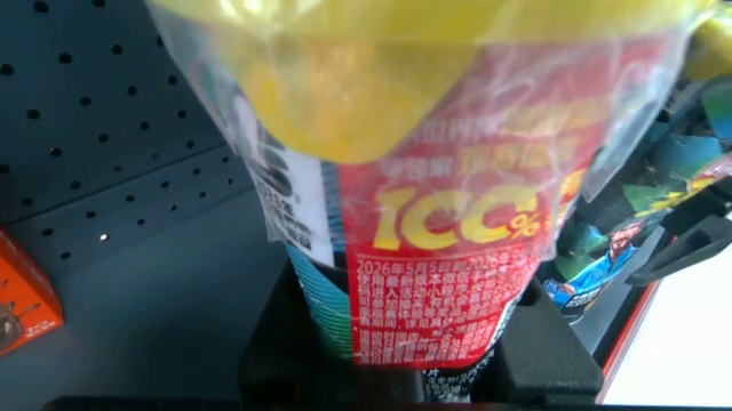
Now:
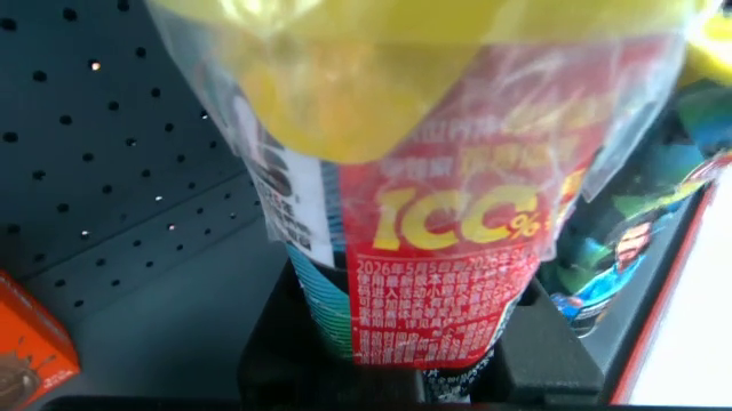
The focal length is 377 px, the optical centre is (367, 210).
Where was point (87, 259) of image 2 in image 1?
[77, 210]
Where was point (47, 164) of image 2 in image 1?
[43, 105]
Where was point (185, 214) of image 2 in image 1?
[182, 173]
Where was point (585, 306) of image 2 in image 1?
[576, 294]
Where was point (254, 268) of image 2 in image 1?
[247, 235]
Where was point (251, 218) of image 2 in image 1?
[247, 186]
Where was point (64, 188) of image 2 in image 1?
[59, 132]
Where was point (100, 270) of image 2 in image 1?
[89, 222]
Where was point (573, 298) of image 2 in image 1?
[566, 285]
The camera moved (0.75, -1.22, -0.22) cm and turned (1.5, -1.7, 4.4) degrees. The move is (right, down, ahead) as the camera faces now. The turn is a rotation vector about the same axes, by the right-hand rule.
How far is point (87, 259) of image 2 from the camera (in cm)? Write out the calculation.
Same point in image 1: (77, 210)
Lens distortion: small
With the camera's turn undone = (77, 210) rotated by (-1.5, 1.7, -4.4) degrees = (95, 241)
Disparity in y = 241 − 259 = -18 px
Pixels from centre = 241 − 210 = 31 px
Depth = (focal length × move down − pixels from centre × move ahead) ÷ disparity = (377 × (-1.22) − 31 × (-0.22)) ÷ (-18) = (-459.94 − (-6.82)) ÷ (-18) = -453.12 ÷ (-18) = 25.2 cm
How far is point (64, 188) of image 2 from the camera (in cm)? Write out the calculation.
Same point in image 1: (59, 132)
Lens distortion: small
With the camera's turn undone = (59, 132) rotated by (-1.5, 1.7, -4.4) degrees = (74, 167)
Disparity in y = 167 − 188 = -21 px
Pixels from centre = 167 − 210 = -43 px
Depth = (focal length × move down − pixels from centre × move ahead) ÷ disparity = (377 × (-1.22) − (-43) × (-0.22)) ÷ (-21) = (-459.94 − 9.46) ÷ (-21) = -469.4 ÷ (-21) = 22.4 cm
